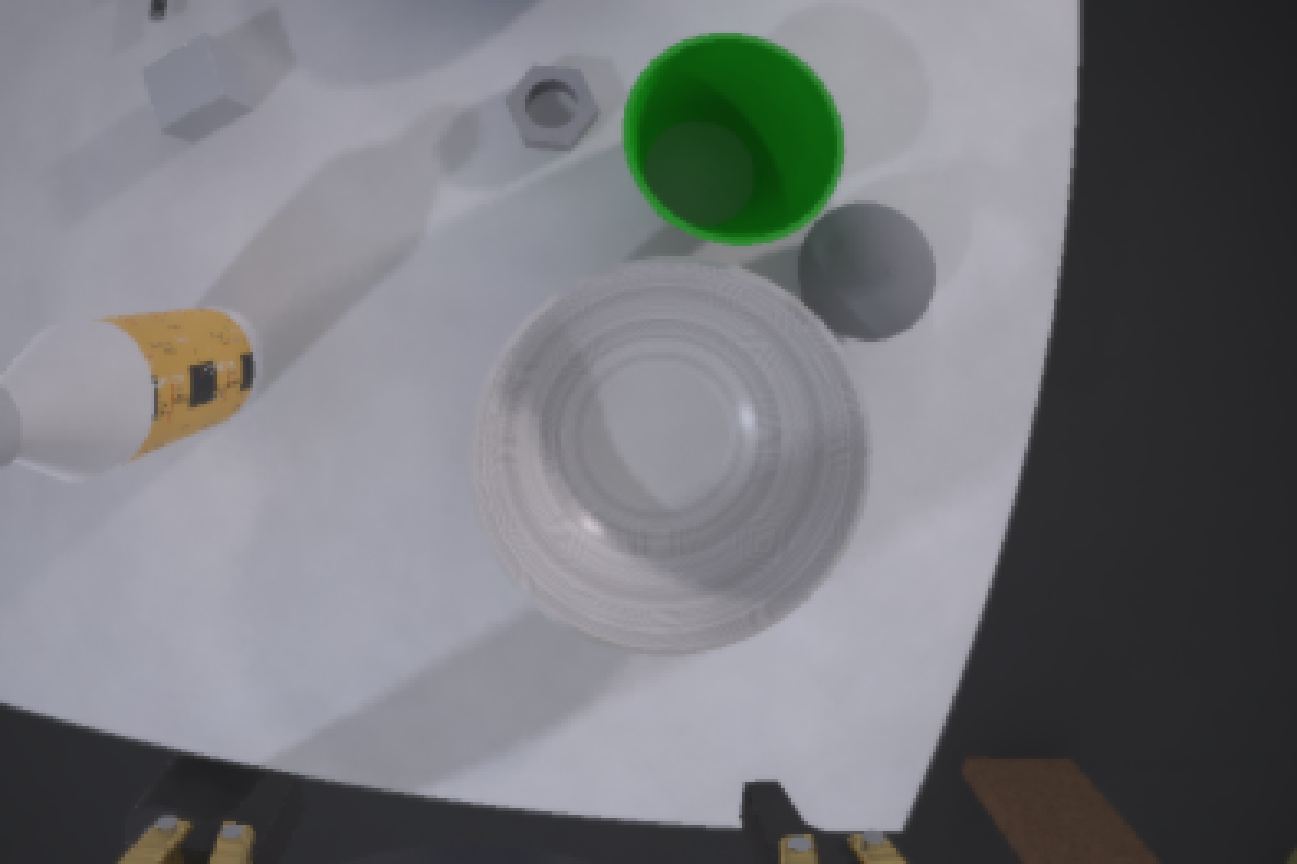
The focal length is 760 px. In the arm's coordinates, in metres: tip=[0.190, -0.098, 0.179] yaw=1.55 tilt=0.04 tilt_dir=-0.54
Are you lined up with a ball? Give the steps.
Ball: at (868, 271)
Spot straight below the gripper: (555, 507)
Error right in the image ≈ 0.133 m
Error up in the image ≈ 0.122 m
Image right, in the arm's axes = (cos(yaw), sin(yaw)) = (cos(1.55), sin(1.55)) = (0.021, 1.000)
Image up, in the arm's axes = (-sin(yaw), cos(yaw)) = (-1.000, 0.021)
Move = error right × image right + error up × image up = 0.133 × (0.021, 1.000) + 0.122 × (-1.000, 0.021) = (-0.119, 0.136) m
Goal = tip + move = (0.190, -0.098) + (-0.119, 0.136) = (0.071, 0.038) m
Distance to move = √((-0.119)² + 0.136²) = 0.181 m
Lined up (within 0.02 m)? 0.181 ≥ 0.02, so no
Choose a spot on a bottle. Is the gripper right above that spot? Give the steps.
Bottle: at (106, 392)
Spot straight below the gripper: (555, 507)
Error right in the image ≈ -0.161 m
Error up in the image ≈ 0.078 m
Image right, in the arm's axes = (cos(yaw), sin(yaw)) = (cos(1.55), sin(1.55)) = (0.021, 1.000)
Image up, in the arm's axes = (-sin(yaw), cos(yaw)) = (-1.000, 0.021)
Move = error right × image right + error up × image up = -0.161 × (0.021, 1.000) + 0.078 × (-1.000, 0.021) = (-0.081, -0.159) m
Goal = tip + move = (0.190, -0.098) + (-0.081, -0.159) = (0.109, -0.257) m
Distance to move = √((-0.081)² + (-0.159)²) = 0.178 m
Lined up (within 0.02 m)? 0.178 ≥ 0.02, so no
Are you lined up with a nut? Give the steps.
Nut: at (553, 83)
Spot straight below the gripper: (555, 507)
Error right in the image ≈ -0.003 m
Error up in the image ≈ 0.210 m
Image right, in the arm's axes = (cos(yaw), sin(yaw)) = (cos(1.55), sin(1.55)) = (0.021, 1.000)
Image up, in the arm's axes = (-sin(yaw), cos(yaw)) = (-1.000, 0.021)
Move = error right × image right + error up × image up = -0.003 × (0.021, 1.000) + 0.210 × (-1.000, 0.021) = (-0.210, 0.001) m
Goal = tip + move = (0.190, -0.098) + (-0.210, 0.001) = (-0.020, -0.097) m
Distance to move = √((-0.210)² + 0.001²) = 0.210 m
Lined up (within 0.02 m)? 0.210 ≥ 0.02, so no
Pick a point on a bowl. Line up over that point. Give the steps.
Bowl: at (668, 454)
Spot straight below the gripper: (555, 507)
Error right in the image ≈ 0.057 m
Error up in the image ≈ 0.024 m
Image right, in the arm's axes = (cos(yaw), sin(yaw)) = (cos(1.55), sin(1.55)) = (0.021, 1.000)
Image up, in the arm's axes = (-sin(yaw), cos(yaw)) = (-1.000, 0.021)
Move = error right × image right + error up × image up = 0.057 × (0.021, 1.000) + 0.024 × (-1.000, 0.021) = (-0.023, 0.058) m
Goal = tip + move = (0.190, -0.098) + (-0.023, 0.058) = (0.167, -0.040) m
Distance to move = √((-0.023)² + 0.058²) = 0.062 m
Lined up already (within 0.02 m)? 0.062 ≥ 0.02, so no
